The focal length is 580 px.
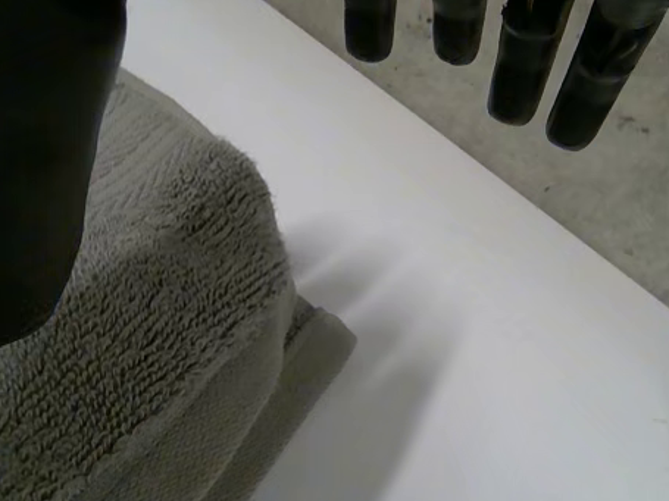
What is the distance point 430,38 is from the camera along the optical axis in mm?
556

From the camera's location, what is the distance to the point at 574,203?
546 mm

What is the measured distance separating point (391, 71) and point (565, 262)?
0.255 m

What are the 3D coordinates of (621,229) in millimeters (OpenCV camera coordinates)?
(268, -19, 535)

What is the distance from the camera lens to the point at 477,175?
53.1cm

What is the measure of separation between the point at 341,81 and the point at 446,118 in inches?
4.36

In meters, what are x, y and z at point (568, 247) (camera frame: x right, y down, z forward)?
(0.206, -0.003, 0.506)

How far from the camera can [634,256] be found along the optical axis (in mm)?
537

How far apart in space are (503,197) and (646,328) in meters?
0.162

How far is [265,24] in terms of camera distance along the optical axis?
551 millimetres

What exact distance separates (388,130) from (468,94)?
0.107 m

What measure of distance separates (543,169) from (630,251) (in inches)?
4.40

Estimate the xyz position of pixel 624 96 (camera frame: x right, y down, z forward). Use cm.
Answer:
(25.3, -13.5, 50.3)

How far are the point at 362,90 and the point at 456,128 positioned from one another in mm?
100

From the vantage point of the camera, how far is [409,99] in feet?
1.904

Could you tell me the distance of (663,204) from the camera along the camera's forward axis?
514 millimetres

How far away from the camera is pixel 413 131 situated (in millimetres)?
536

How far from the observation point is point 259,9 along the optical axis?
580mm
